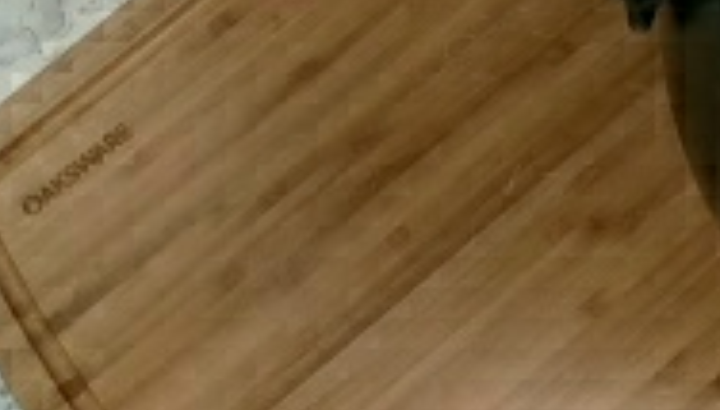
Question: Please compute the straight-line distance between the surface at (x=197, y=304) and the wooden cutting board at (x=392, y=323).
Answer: 2.9 inches

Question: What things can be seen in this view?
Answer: A wooden cutting board marked with a brand name, a pale mottled surface beneath it, and a dark curved object at the right edge are in view.

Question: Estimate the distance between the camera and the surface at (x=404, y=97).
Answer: 17.7 inches

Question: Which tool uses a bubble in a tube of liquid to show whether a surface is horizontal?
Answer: A spirit level

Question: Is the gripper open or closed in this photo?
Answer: It can't be told, because the photo doesn't show enough of the gripper.

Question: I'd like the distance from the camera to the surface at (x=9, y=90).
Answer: 19.0 inches

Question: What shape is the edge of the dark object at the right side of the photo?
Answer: Its visible edge is a smooth curve.

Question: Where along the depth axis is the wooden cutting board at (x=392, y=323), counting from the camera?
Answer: 17.1 inches

